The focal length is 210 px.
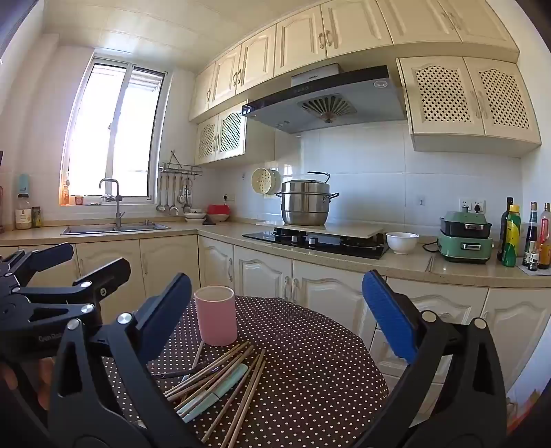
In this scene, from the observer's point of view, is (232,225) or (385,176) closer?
(385,176)

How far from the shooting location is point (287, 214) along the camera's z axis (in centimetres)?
117.1

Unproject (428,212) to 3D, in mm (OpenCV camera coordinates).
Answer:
(852, -3, 973)

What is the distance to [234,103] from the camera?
1.504 metres

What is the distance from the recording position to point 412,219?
103.7cm

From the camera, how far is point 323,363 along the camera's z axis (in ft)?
1.016

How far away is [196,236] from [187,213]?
45.2 centimetres

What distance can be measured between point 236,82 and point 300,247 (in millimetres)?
1269

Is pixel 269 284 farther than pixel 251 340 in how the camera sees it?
Yes

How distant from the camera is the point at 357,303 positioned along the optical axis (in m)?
0.707

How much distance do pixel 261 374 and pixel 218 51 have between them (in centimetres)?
219.4

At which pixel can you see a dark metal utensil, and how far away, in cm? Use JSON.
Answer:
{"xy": [186, 372], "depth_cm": 25.2}

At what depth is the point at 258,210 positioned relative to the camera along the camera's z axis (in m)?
1.831

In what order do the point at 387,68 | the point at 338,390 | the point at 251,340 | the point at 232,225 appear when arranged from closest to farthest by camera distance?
the point at 338,390 → the point at 251,340 → the point at 387,68 → the point at 232,225

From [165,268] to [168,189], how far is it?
831 millimetres

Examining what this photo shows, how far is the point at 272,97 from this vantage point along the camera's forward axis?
104.2cm

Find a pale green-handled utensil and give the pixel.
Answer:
(215, 393)

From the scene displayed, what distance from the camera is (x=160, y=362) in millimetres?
268

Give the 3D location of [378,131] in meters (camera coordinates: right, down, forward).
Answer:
(0.629, -0.506, 1.147)
